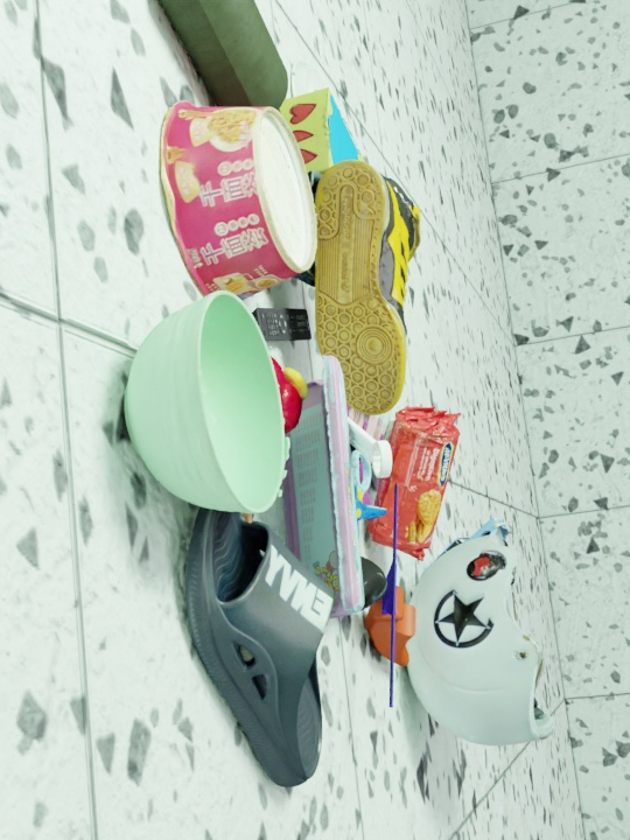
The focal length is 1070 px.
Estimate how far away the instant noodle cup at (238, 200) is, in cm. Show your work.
Edge pixels: (243, 106), (243, 298)
Actual span parallel to the image plane ≈ 16.1 cm
Apparent span = 298 − 106 = 192 px
Distance = focal length × actual span ÷ apparent span = 1070 × 16.1 ÷ 192 = 89.7 cm
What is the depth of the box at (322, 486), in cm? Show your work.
Edge pixels: (324, 355), (347, 616)
Actual span parallel to the image plane ≈ 22.5 cm
Apparent span = √((347 − 324)² + (616 − 355)²) = 262 px
Distance = focal length × actual span ÷ apparent span = 1070 × 22.5 ÷ 262 = 91.9 cm
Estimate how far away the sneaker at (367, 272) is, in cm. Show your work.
Edge pixels: (367, 163), (362, 413)
Actual span parallel to the image plane ≈ 24.6 cm
Apparent span = √((367 − 362)² + (413 − 163)²) = 250 px
Distance = focal length × actual span ÷ apparent span = 1070 × 24.6 ÷ 250 = 105.3 cm
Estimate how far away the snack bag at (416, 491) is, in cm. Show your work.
Edge pixels: (433, 407), (397, 549)
Actual span parallel to the image plane ≈ 16.7 cm
Apparent span = √((433 − 397)² + (549 − 407)²) = 146 px
Distance = focal length × actual span ÷ apparent span = 1070 × 16.7 ÷ 146 = 122.4 cm
